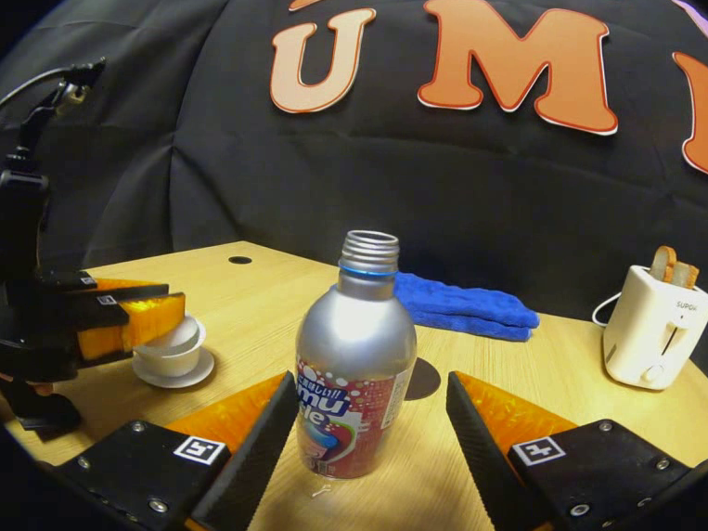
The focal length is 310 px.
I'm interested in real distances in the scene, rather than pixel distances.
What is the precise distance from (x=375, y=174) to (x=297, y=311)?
12.05 inches

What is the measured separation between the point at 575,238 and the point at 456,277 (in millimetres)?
229

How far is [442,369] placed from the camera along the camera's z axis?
1.073ft

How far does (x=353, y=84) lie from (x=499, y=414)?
60.0 centimetres

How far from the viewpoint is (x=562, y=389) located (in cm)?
26.6

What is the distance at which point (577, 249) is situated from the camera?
38.5cm

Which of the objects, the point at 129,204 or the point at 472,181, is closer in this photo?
the point at 472,181

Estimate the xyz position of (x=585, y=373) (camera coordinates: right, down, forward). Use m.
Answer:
(0.310, 0.175, 0.288)

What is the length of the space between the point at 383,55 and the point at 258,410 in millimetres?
611

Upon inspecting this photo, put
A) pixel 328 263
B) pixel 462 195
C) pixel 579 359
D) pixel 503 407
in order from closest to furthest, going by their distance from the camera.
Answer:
1. pixel 503 407
2. pixel 579 359
3. pixel 462 195
4. pixel 328 263

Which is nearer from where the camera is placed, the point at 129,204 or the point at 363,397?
the point at 363,397

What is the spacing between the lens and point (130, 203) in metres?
0.691

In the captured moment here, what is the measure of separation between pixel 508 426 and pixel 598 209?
443mm

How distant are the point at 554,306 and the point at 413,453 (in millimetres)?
414

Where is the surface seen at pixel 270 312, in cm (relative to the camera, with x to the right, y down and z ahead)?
(-12.5, 8.0, 42.8)

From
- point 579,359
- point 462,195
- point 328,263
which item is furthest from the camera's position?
point 328,263

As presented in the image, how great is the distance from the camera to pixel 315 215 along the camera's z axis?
24.28 inches

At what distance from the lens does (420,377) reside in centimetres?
31.1

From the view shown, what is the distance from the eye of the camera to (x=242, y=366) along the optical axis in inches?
11.65

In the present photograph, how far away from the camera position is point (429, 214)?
19.82 inches

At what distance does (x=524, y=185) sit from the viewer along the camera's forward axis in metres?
0.396

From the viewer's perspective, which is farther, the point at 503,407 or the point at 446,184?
the point at 446,184

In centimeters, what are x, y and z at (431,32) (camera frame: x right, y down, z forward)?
(13.3, -47.5, 36.3)
